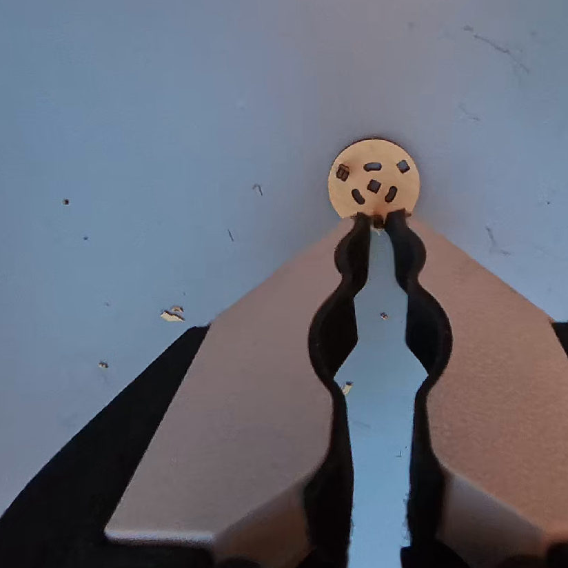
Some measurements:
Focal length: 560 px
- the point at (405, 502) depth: 7.6 inches
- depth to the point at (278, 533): 2.7 inches
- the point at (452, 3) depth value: 5.4 inches
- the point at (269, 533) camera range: 2.7 inches
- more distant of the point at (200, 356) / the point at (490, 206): the point at (490, 206)
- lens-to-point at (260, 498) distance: 2.8 inches
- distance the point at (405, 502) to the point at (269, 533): 5.5 inches
